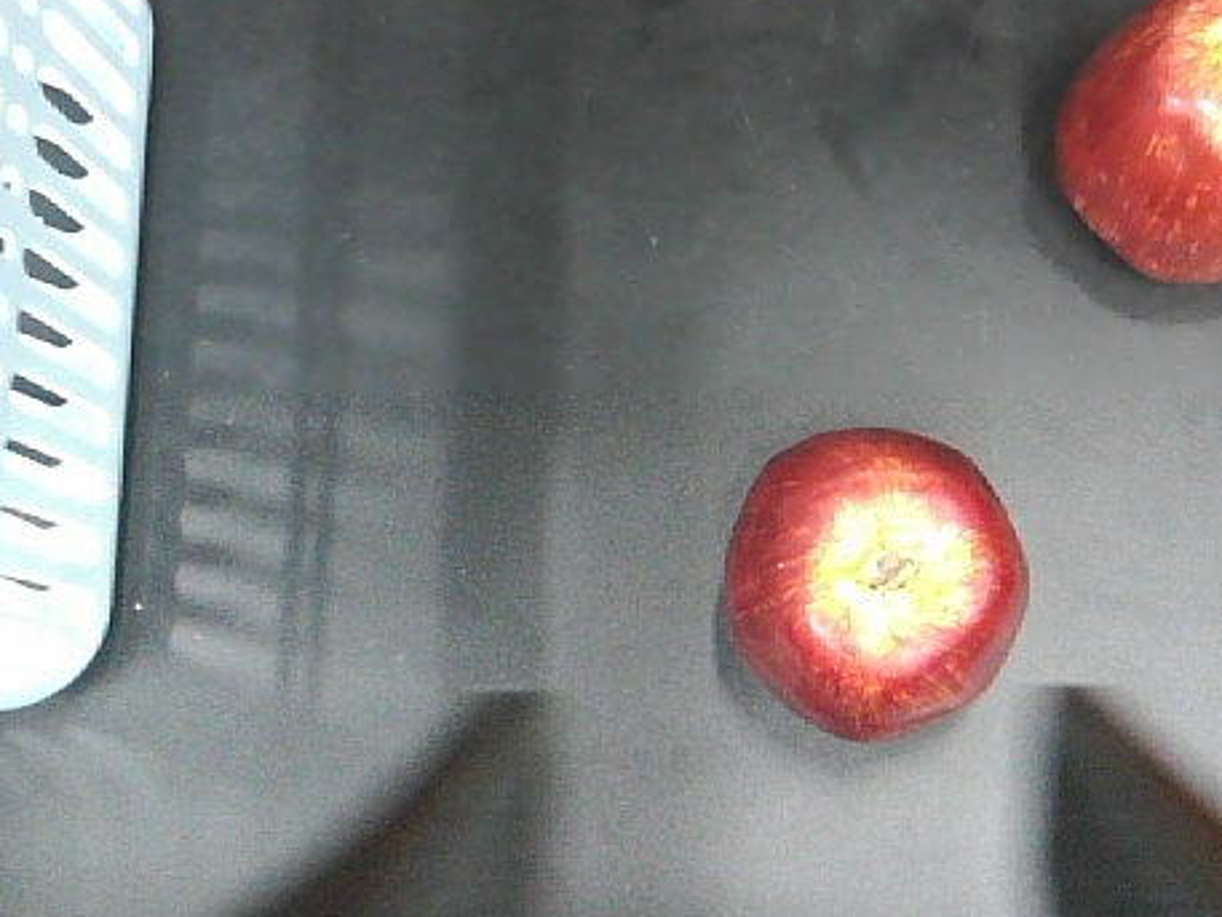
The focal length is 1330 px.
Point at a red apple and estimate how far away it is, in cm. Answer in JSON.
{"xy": [878, 576], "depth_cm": 29.0}
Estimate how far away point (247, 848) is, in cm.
35.9
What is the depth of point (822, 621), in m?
0.290
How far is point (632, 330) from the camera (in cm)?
38.6
